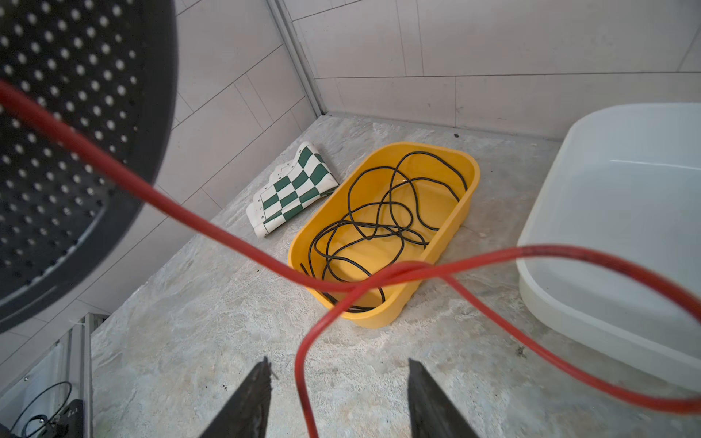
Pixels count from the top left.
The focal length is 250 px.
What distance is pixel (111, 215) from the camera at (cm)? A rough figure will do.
8
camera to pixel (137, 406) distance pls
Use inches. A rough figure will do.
14
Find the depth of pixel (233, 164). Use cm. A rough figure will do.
64
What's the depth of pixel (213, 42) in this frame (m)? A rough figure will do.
0.52
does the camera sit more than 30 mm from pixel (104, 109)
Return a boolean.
true
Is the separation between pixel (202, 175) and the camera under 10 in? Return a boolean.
false
